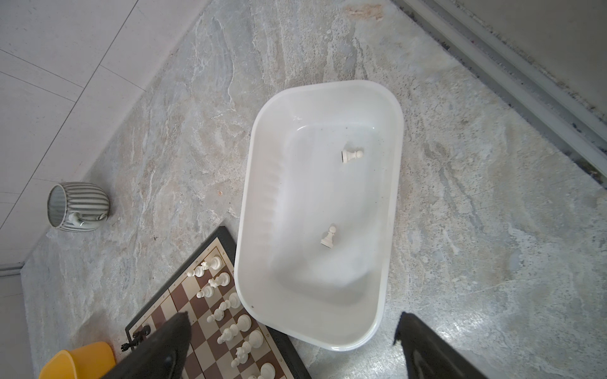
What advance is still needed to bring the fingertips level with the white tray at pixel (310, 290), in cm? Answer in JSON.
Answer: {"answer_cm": 13.9}
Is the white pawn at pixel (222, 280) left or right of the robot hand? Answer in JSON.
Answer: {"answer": "left"}
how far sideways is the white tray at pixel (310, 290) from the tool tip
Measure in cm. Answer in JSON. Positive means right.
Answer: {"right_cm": 2.6}
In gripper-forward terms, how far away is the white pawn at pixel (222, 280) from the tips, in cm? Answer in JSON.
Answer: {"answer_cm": 16.4}
